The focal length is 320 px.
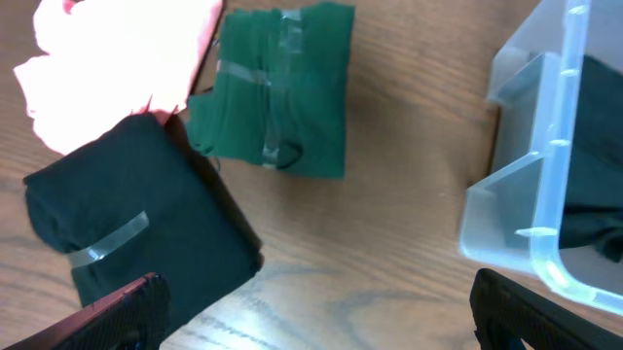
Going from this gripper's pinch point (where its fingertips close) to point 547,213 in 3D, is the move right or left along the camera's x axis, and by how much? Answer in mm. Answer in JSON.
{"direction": "right", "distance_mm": 129}

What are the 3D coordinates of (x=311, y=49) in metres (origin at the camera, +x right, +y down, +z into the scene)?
(-0.002, -0.119, 0.296)

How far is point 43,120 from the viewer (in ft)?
0.921

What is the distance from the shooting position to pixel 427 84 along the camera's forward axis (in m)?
0.343

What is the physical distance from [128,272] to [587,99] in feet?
1.534

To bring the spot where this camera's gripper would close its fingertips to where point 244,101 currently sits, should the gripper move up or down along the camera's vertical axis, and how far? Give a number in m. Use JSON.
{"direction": "up", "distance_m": 0.098}

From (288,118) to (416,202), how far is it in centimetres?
15.1

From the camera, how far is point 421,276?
11.86 inches

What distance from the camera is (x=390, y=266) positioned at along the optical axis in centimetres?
30.1

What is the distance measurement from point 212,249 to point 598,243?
0.367 m

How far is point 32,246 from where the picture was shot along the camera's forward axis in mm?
283

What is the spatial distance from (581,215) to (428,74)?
209 mm

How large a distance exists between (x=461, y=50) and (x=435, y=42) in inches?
1.22

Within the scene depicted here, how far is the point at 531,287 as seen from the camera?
30.7 cm

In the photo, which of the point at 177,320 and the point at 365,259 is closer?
the point at 177,320

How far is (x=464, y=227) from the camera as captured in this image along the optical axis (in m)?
0.309

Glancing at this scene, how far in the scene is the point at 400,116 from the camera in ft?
1.094

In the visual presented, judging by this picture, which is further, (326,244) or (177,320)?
(326,244)

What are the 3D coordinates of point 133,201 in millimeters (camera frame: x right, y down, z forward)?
(-145, 21, 255)

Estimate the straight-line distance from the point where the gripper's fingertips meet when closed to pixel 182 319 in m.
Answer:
0.192

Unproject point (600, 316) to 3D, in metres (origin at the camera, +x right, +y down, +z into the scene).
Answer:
(0.280, 0.138, 0.306)

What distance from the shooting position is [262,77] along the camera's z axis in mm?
283

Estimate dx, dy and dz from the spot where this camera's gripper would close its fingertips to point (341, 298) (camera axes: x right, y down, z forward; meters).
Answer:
(0.027, 0.080, 0.197)

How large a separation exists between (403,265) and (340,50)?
21.7cm
